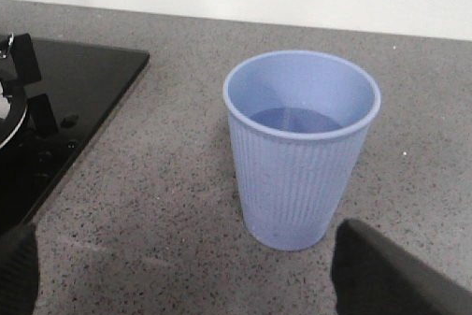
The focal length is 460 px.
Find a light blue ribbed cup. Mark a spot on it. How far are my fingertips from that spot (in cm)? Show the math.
Where the fingertips would meet: pixel (194, 254), depth: about 11.7 cm
Light blue ribbed cup: pixel (294, 167), depth: about 23.2 cm
Ahead = object depth - fingertip depth = 23.2 - 11.7 = 11.5 cm
Right of the fingertips: about 5.2 cm
Down from the fingertips: about -1.3 cm
Straight-line distance = sqrt(ahead^2 + right^2 + down^2) = sqrt(11.5^2 + 5.2^2 + (-1.3)^2) = 12.7 cm
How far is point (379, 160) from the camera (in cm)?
35.3
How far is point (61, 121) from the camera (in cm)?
40.1
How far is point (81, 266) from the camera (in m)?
0.29
